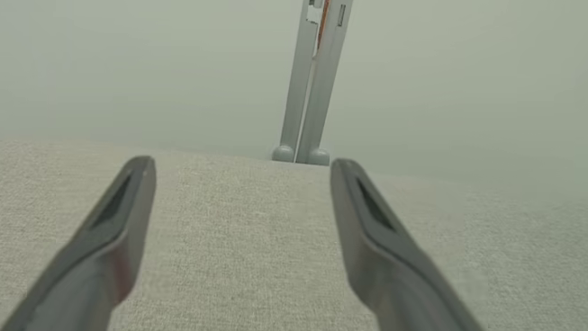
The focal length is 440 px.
Query: Relative to the camera, is point (202, 2) farther off than point (584, 221)? True or false?
Result: True
Query: Tell me the distance from the viewpoint to point (177, 60). (Unit: meters) No need to be exact.
Result: 0.73 m
Query: From the camera's point of view, which is nearer: point (547, 26) or point (19, 67)?
Result: Point (19, 67)
Query: Can you tell me whether point (403, 297) or point (327, 61) is closer to the camera?
Result: Point (403, 297)
Query: Distance between point (547, 26) and point (177, 60) please
(Unit: meters) No need to be exact.
Result: 0.63 m
